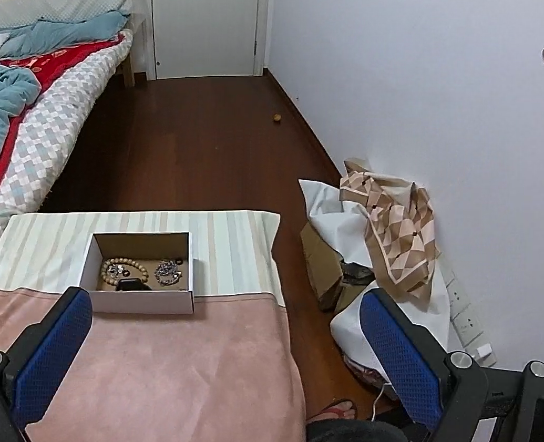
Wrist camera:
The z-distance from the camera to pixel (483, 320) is 66.2 cm.
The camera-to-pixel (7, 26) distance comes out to 139.6 cm.
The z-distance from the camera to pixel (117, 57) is 141.5 cm.
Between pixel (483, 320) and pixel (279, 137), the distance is 140.3 cm.
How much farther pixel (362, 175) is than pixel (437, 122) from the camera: 27.2 cm.
